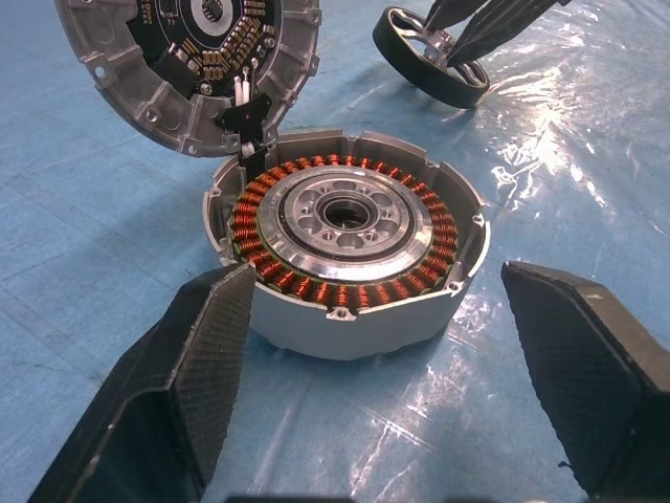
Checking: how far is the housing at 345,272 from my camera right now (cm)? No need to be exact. 12 centimeters
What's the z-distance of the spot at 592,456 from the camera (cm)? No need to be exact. 7 centimeters
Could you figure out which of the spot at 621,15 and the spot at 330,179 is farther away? the spot at 621,15
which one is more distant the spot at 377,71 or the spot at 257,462 the spot at 377,71
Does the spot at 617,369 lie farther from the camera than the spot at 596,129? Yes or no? no
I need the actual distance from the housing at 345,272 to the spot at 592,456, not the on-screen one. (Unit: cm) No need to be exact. 7 centimeters
